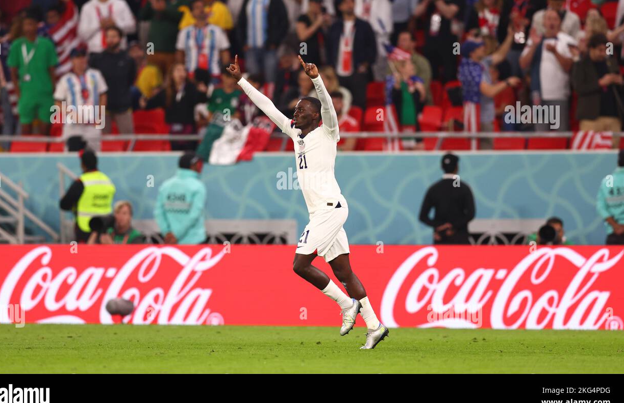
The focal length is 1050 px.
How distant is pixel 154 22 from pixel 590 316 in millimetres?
10085

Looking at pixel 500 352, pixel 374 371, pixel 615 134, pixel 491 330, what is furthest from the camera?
pixel 615 134

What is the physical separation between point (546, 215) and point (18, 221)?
8853 mm

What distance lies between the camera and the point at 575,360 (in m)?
9.90

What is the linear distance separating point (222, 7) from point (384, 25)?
307 cm

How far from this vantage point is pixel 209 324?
46.9 ft

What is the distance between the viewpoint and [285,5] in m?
19.4

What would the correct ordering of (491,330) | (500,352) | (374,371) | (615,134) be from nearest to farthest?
1. (374,371)
2. (500,352)
3. (491,330)
4. (615,134)

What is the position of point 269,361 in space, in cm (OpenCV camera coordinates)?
(-39, 146, 958)

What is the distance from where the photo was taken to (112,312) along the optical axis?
14.3 meters

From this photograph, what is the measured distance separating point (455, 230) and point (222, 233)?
15.3ft

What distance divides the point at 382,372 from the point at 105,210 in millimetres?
8373

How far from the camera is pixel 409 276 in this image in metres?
14.1

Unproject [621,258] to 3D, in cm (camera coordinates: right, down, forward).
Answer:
(400, 73, 1362)

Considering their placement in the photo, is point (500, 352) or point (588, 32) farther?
point (588, 32)

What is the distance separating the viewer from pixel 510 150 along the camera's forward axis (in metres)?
17.6

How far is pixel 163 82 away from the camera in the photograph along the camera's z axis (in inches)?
772

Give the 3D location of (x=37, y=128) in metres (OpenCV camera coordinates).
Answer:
(-5.06, -1.35, 19.34)

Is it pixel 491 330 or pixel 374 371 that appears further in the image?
pixel 491 330

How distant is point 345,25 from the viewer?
18423 millimetres

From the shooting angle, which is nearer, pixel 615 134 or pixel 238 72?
pixel 238 72

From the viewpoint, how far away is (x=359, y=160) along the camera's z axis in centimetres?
1777
